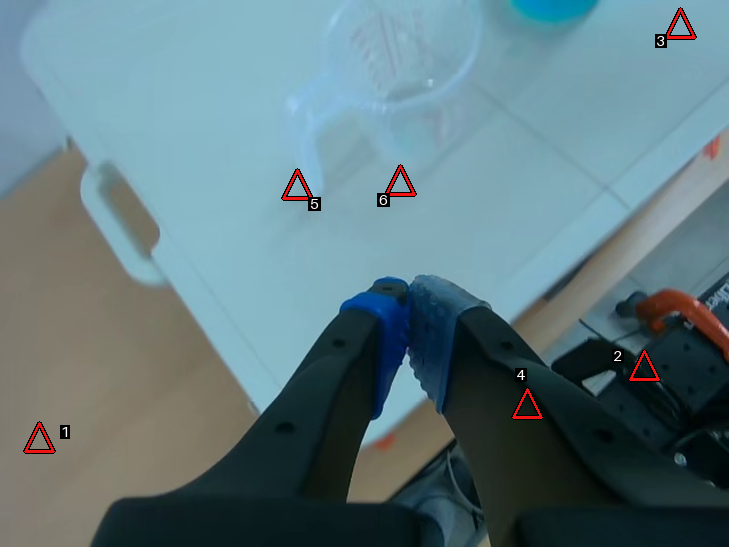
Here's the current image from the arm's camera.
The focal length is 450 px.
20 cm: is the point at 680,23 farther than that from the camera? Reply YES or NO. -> YES
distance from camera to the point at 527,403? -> 7.6 cm
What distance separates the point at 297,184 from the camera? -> 34.5 cm
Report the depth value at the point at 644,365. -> 41.6 cm
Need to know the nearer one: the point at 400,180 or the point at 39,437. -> the point at 400,180
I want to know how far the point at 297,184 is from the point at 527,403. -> 29.7 cm
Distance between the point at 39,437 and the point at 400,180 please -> 57.7 cm
